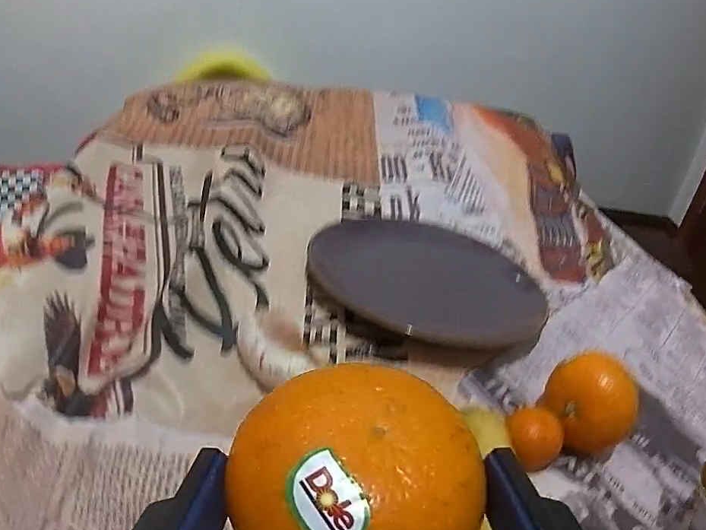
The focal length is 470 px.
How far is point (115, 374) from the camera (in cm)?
25.4
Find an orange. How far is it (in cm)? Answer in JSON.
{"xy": [356, 474], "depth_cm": 9.2}
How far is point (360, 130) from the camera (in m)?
0.571
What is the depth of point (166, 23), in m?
0.988
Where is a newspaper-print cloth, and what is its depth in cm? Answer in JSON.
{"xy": [55, 371], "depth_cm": 24.4}
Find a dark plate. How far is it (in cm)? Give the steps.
Location: (427, 282)
Edge pixels: (307, 252), (547, 312)
Size in pixels = √((547 − 307)² + (312 − 252)²) = 247 px
True size ≈ 18.9 cm
Depth = focal length × true size ÷ size in pixels = 470 × 18.9 ÷ 247 = 36.0 cm
